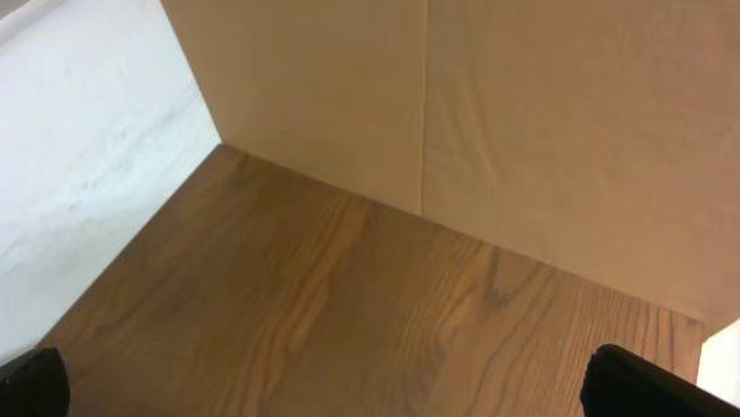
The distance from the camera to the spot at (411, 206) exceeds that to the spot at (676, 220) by 218 mm.
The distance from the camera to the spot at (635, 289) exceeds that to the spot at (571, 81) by 184 mm.
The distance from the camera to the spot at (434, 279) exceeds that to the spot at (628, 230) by 117 mm.
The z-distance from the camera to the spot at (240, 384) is 602 mm.
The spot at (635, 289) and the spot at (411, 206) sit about 320 mm from each other.
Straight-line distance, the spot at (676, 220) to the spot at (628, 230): 52 mm.
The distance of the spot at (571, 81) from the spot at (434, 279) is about 332 mm.
